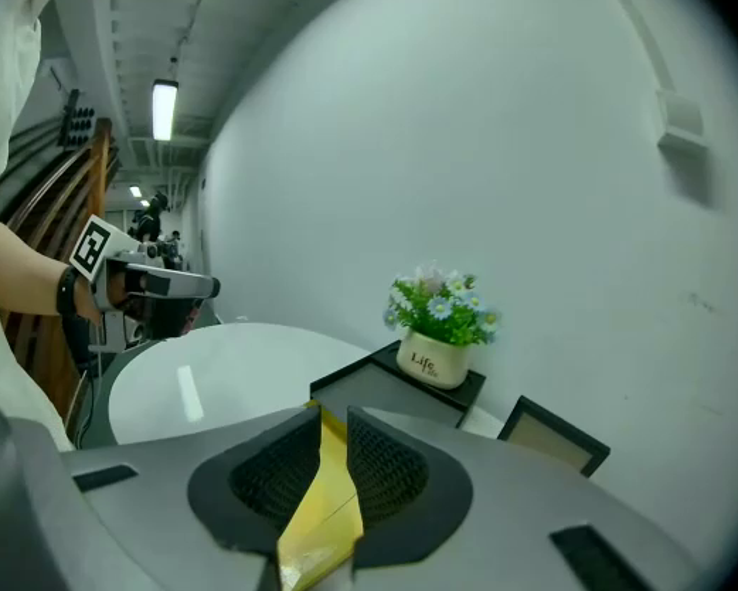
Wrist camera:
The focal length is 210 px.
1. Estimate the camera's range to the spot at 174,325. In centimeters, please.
20.7 cm
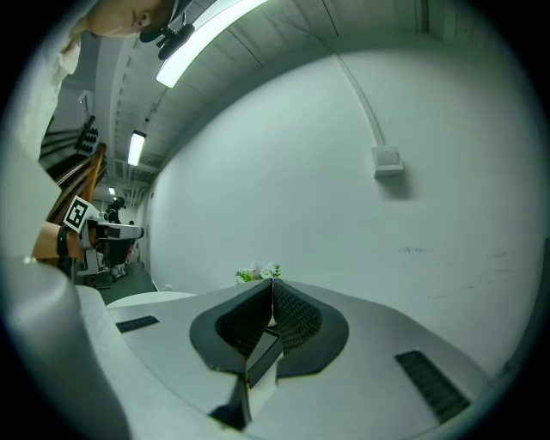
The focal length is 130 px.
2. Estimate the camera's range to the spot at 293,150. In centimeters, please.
50.9 cm
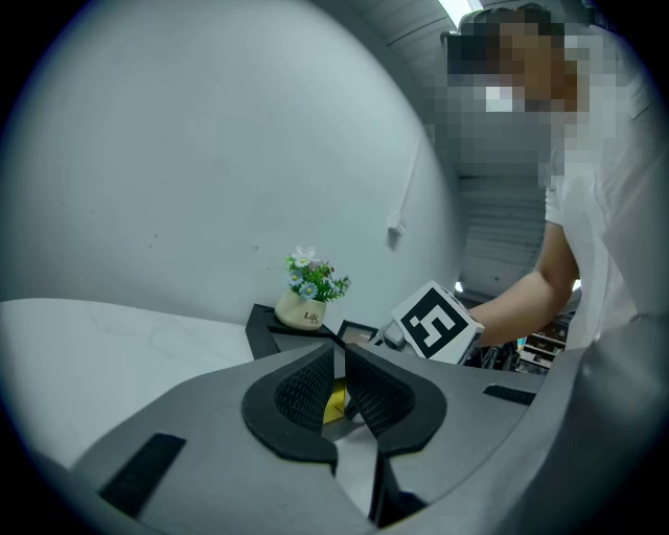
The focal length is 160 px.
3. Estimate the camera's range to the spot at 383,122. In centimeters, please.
57.1 cm
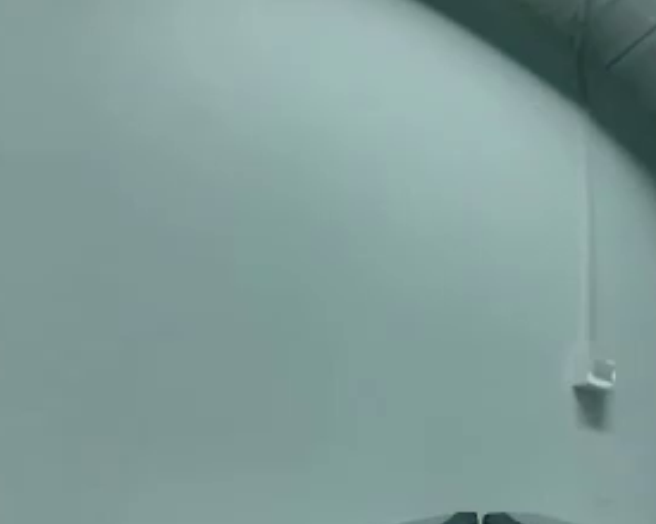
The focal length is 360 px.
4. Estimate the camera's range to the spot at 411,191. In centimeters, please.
62.9 cm
